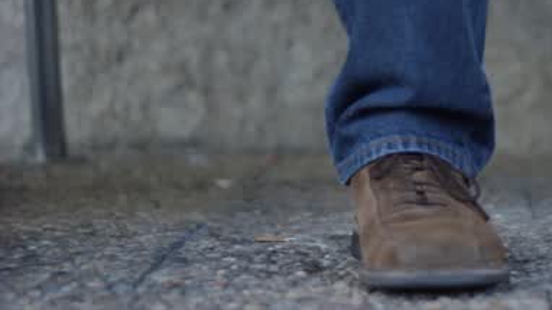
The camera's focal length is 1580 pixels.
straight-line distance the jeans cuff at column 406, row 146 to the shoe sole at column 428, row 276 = 0.4ft.
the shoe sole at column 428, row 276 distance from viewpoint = 4.0ft.
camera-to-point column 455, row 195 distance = 4.2ft.
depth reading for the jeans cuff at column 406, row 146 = 4.2ft.
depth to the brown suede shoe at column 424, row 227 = 4.1ft.
